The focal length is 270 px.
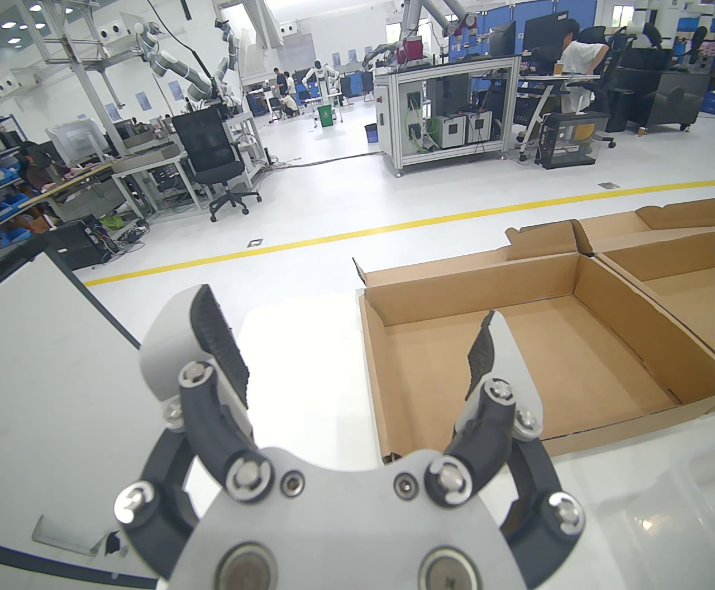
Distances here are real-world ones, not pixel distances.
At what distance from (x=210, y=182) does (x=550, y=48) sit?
10.957 ft

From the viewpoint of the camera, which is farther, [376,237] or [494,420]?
[376,237]

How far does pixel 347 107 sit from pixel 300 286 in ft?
18.868

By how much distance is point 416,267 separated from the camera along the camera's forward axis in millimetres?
626

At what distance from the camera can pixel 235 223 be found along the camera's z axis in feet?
8.883

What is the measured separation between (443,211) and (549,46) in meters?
1.759

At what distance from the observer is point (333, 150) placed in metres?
4.019

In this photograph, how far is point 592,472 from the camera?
0.733 feet

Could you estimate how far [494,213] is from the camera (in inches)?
79.86

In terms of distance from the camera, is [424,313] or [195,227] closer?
[424,313]

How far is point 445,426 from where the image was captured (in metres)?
0.279

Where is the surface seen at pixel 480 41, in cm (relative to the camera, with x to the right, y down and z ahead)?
(131.8, -255.7, 246.5)

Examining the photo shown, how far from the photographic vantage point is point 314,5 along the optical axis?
4682mm

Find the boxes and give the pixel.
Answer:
(518, 346)

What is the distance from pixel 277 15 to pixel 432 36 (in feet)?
12.124

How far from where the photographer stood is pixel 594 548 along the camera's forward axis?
0.183 metres

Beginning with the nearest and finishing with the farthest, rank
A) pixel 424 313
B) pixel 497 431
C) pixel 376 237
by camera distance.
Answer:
1. pixel 497 431
2. pixel 424 313
3. pixel 376 237

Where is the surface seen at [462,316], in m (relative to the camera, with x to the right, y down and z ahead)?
(0.169, 0.027, 0.393)
